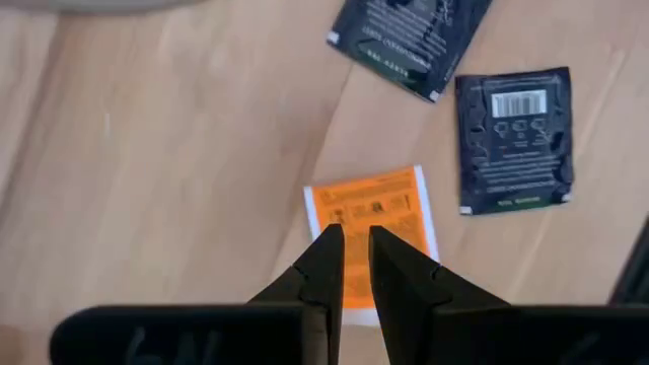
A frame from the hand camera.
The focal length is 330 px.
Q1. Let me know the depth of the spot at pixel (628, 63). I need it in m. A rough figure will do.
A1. 0.18 m

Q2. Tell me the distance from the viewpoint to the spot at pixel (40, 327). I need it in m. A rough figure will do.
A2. 0.17 m

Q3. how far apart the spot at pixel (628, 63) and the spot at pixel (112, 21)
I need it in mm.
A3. 272 mm

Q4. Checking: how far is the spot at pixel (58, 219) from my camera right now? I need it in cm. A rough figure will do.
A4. 16 cm

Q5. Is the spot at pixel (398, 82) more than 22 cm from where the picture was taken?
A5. Nope

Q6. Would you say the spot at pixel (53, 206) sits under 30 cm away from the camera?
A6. Yep

